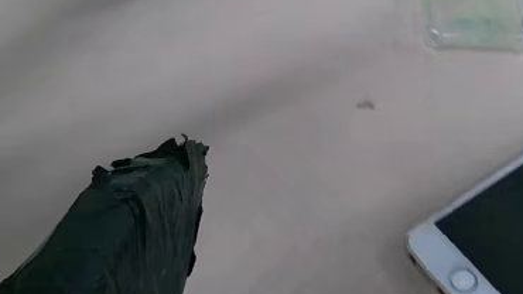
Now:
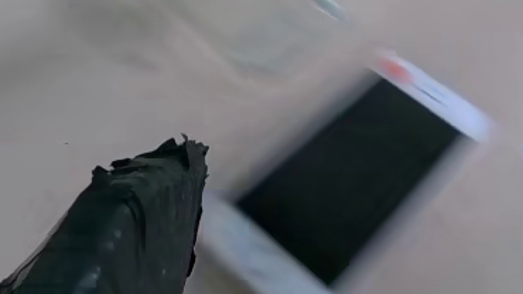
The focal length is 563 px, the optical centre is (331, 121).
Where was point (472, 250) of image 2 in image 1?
out of view
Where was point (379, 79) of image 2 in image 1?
out of view
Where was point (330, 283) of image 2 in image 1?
out of view
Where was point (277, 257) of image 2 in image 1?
[474, 279]
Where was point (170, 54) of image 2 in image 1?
[392, 99]
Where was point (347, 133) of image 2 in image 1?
out of view
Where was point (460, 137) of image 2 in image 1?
out of view
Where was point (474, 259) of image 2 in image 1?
out of view
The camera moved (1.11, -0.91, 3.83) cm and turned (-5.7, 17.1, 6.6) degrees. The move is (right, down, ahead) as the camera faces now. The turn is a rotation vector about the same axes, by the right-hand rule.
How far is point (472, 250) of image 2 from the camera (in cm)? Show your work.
Same point in image 1: out of view, so can't triangulate
Estimated depth ≈ 18.4 cm
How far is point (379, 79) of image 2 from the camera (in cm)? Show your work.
Same point in image 1: out of view, so can't triangulate
Estimated depth ≈ 22.5 cm
